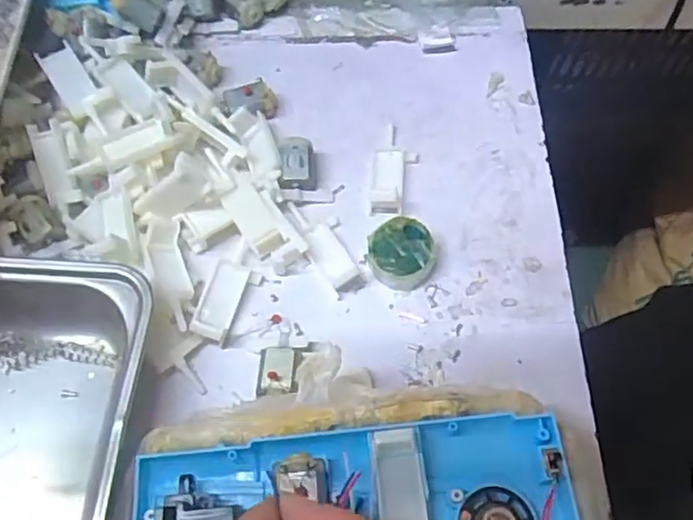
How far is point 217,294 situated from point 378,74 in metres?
0.169

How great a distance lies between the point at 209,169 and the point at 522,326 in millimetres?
171

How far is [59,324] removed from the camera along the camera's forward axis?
0.291 meters

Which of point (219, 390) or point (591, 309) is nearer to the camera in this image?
point (219, 390)

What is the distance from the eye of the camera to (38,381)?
29.1 centimetres

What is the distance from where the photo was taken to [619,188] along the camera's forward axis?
110.7 cm

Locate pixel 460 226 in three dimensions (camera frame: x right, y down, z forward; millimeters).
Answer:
(60, -18, 329)

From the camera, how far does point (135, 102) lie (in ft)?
1.075

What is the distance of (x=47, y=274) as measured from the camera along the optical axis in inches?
10.86

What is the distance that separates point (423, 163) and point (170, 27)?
165 mm

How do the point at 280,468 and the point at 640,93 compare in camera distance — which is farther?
the point at 640,93

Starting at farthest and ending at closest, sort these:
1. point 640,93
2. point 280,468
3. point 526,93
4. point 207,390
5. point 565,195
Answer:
point 565,195 → point 640,93 → point 526,93 → point 207,390 → point 280,468

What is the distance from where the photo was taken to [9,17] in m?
0.318

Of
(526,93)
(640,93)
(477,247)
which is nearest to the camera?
(477,247)

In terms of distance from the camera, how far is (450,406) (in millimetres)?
247

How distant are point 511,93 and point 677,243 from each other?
0.672 metres

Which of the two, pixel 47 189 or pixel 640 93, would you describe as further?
pixel 640 93

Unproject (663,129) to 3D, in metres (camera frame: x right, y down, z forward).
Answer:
(0.524, -0.216, 1.027)

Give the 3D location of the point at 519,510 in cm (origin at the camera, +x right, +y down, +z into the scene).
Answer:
(6.5, 9.4, 23.5)

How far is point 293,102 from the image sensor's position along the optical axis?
1.198 feet

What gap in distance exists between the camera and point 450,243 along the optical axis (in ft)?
1.065

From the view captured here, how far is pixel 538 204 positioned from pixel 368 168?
3.68 inches

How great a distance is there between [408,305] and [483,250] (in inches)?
1.99
